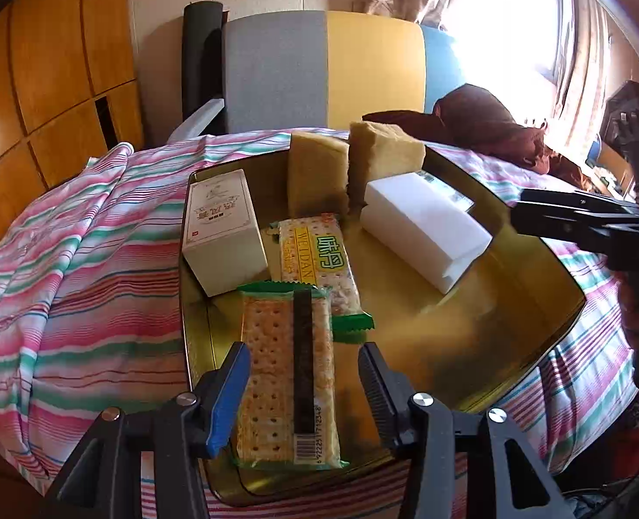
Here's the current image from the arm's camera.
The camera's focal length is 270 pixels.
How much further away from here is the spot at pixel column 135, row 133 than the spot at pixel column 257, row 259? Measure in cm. About 72.3 cm
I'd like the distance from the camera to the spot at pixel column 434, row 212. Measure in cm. About 19.1 cm
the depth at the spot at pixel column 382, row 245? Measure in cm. About 22.5 cm
